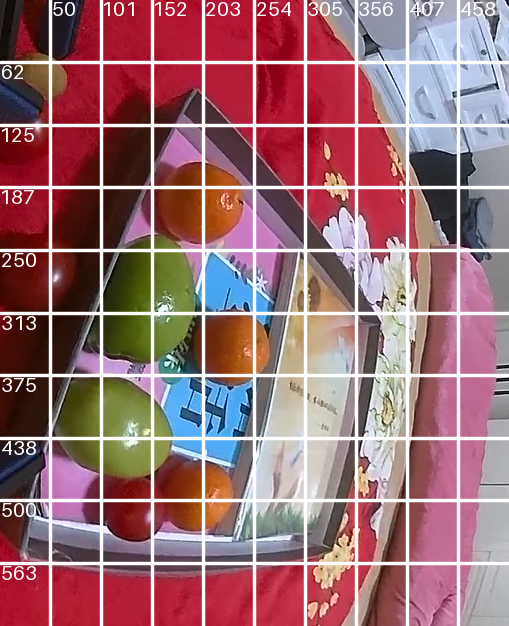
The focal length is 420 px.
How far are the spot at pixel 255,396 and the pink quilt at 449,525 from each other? Straight line: 62.1 centimeters.
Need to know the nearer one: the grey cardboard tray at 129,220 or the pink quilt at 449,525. The grey cardboard tray.
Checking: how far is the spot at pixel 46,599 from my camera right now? Close to 13.9 centimeters.
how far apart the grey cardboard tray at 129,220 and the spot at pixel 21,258 ~4.4 centimeters
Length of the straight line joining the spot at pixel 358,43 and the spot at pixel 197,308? I get 127.7 centimeters.
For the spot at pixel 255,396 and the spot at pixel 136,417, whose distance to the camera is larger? The spot at pixel 255,396 sits farther back.
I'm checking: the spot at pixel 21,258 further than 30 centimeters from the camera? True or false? False.
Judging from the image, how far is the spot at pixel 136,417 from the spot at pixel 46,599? I get 10.3 centimeters.
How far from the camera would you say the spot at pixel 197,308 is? Maybe 22.8 centimeters.
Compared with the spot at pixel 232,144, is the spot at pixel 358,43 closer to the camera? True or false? False.
